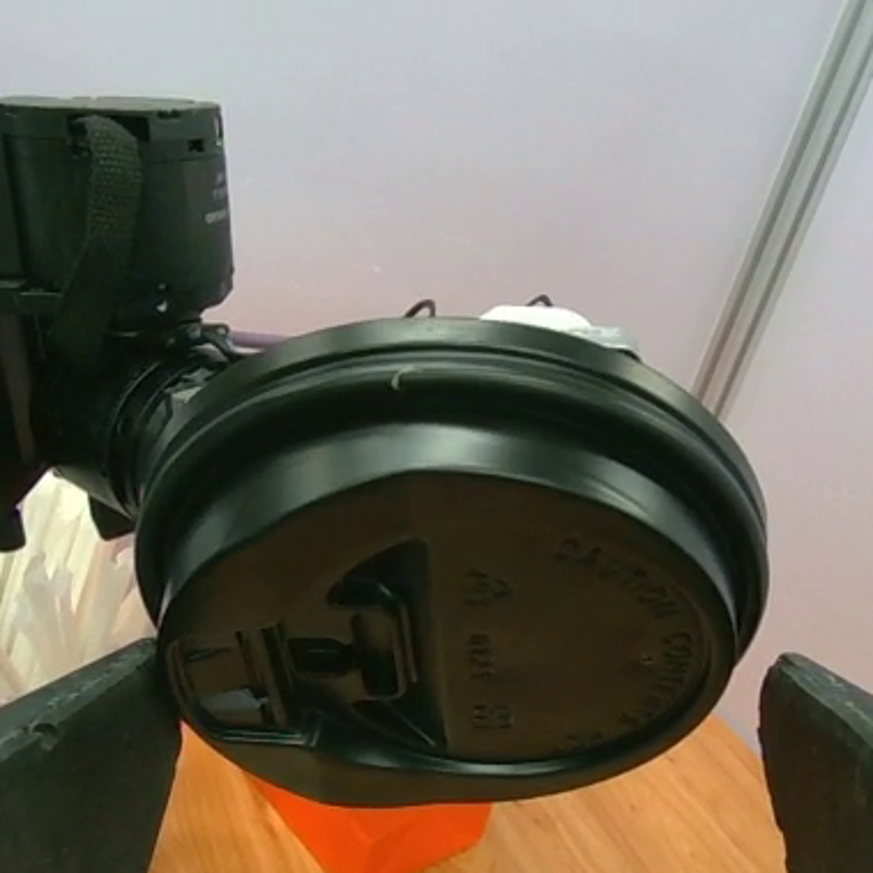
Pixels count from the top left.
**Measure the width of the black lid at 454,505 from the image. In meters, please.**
Best guess: 0.080 m.

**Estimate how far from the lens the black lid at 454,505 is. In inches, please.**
Roughly 4.3 in.

